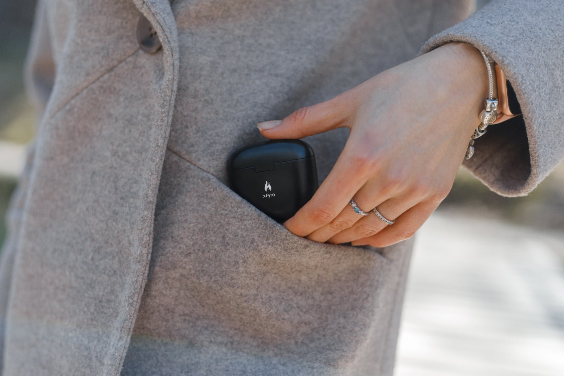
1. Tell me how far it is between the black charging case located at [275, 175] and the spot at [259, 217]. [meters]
0.026 m.
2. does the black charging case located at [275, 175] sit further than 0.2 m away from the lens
Yes.
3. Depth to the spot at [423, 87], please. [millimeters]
322 mm.
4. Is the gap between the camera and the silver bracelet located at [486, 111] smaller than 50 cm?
Yes.
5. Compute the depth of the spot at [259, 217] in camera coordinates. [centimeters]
35.4 cm.
